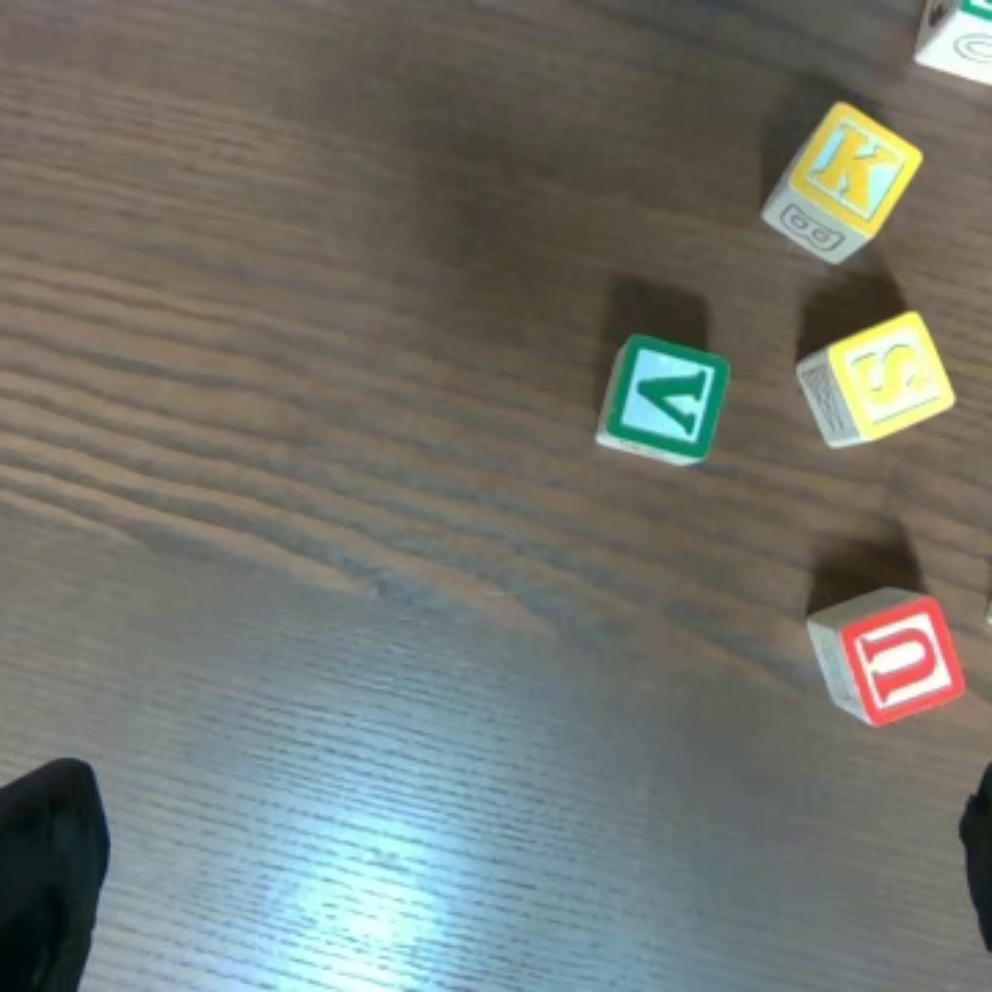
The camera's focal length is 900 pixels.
In the eye-in-hand camera, the up/down gap between the gripper's aim and the yellow block at pixel (x=855, y=169) is 4 centimetres up.
Measured along the approach axis, the fingertips are short of the yellow block at pixel (x=855, y=169) by 21 centimetres.
The forward offset of the green-edged wooden cube at pixel (x=670, y=381) from the gripper's fingertips along the gripper's axis is 17 centimetres.
To bring the tool in line with the yellow block at pixel (x=855, y=169), nudge it right.
Relative to my fingers, the green-edged wooden cube at pixel (x=670, y=381) is on my right.
